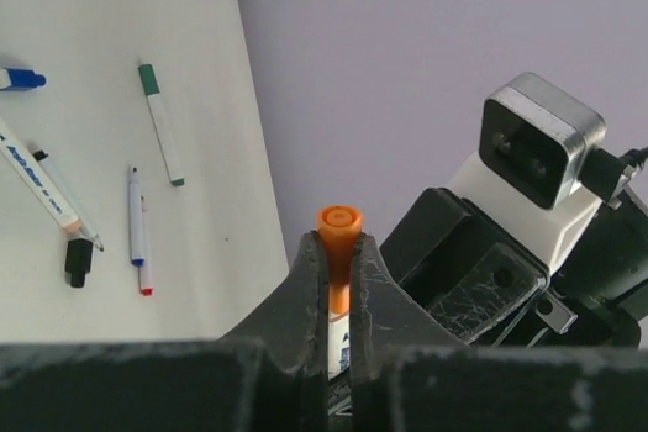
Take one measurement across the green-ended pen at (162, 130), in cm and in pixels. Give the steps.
Actual size ≈ 12.1 cm
Edge pixels: (144, 65), (179, 186)
Apparent size = √((179 − 144)² + (186 − 65)²) = 126 px
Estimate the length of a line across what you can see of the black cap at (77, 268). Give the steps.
Actual size ≈ 3.4 cm
Edge pixels: (75, 288), (81, 239)
Apparent size = √((81 − 75)² + (288 − 239)²) = 49 px
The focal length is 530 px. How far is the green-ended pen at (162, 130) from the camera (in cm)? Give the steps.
Depth = focal length × actual size / apparent size = 530 × 12.1 / 126 = 50.9 cm
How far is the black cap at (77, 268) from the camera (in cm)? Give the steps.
Depth = focal length × actual size / apparent size = 530 × 3.4 / 49 = 36.8 cm
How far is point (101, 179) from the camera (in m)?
0.422
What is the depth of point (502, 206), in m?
0.224
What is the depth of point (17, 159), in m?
0.341
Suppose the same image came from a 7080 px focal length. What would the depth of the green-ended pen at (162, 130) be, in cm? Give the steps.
Depth = focal length × actual size / apparent size = 7080 × 12.1 / 126 = 679.9 cm
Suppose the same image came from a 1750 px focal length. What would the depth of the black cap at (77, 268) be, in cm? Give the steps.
Depth = focal length × actual size / apparent size = 1750 × 3.4 / 49 = 121.4 cm
